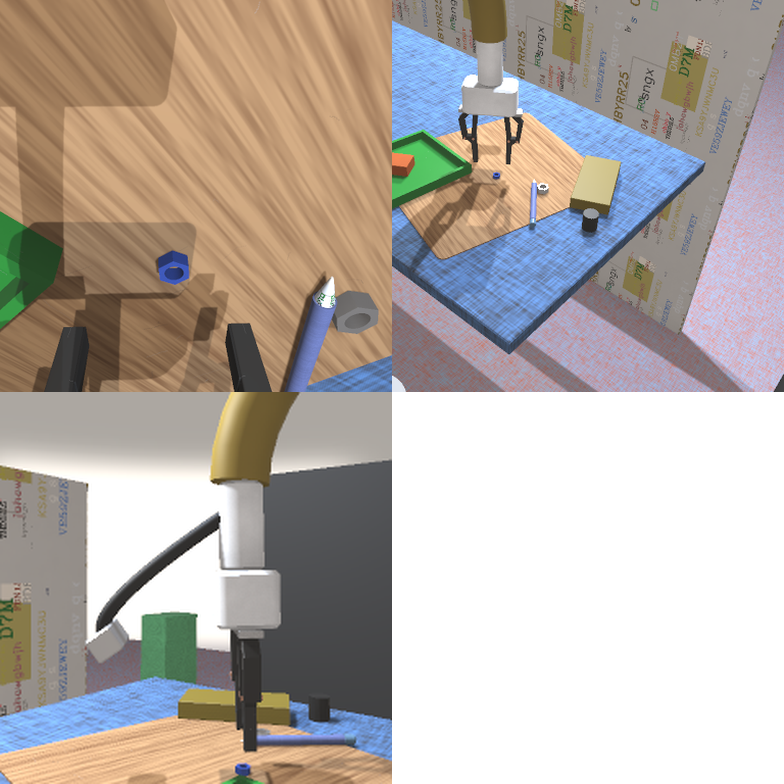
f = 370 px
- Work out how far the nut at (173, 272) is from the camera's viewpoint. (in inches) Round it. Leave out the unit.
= 6
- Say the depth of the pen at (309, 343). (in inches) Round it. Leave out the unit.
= 8
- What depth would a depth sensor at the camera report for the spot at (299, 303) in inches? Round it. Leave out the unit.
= 7
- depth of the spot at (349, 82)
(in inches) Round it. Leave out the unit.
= 5
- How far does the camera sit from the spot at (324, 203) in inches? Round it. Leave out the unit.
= 6
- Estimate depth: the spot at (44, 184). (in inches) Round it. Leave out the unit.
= 5
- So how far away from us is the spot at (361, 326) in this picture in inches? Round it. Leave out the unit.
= 7
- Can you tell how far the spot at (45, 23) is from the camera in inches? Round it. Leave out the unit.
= 4
